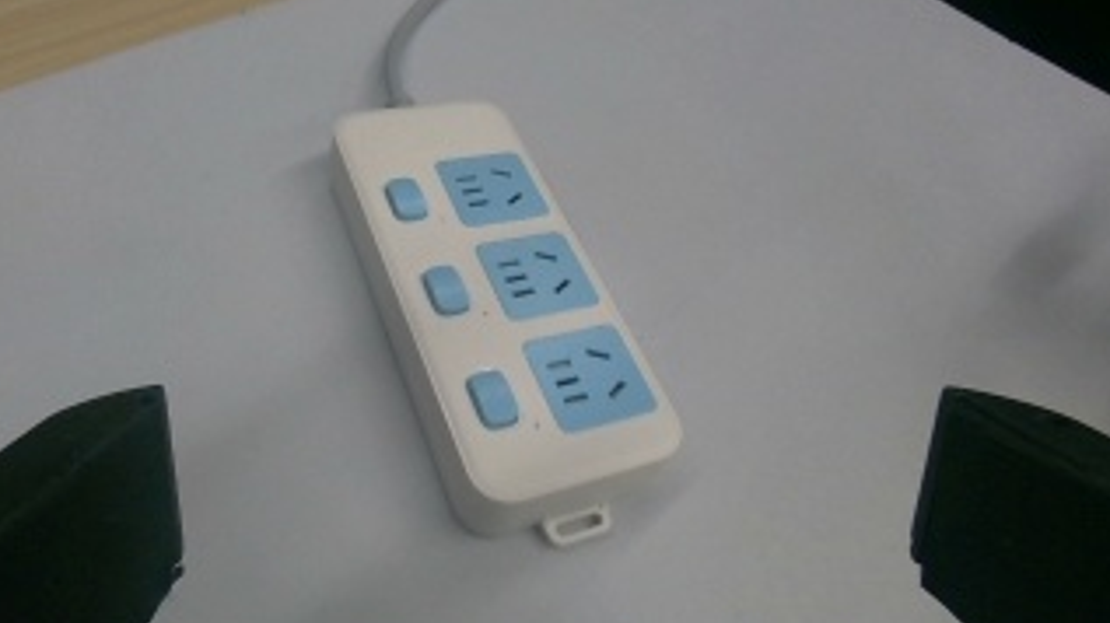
What's the minimum gripper opening that fits around the power strip? Give it in inches. No need to be exact.
Answer:
3 inches.
